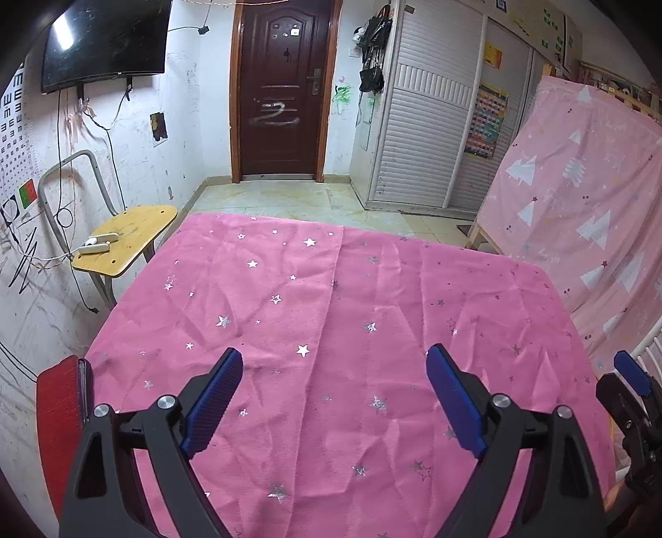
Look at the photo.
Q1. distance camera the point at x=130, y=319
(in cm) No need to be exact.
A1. That's 19 cm.

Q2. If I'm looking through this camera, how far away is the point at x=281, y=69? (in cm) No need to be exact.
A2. It's 161 cm away.

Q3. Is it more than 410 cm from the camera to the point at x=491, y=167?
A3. No

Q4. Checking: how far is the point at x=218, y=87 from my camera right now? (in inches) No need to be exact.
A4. 62 in, roughly.

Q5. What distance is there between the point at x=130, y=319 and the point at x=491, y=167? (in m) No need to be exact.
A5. Straight line: 2.61 m.

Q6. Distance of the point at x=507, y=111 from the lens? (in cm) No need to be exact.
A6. Its depth is about 146 cm.

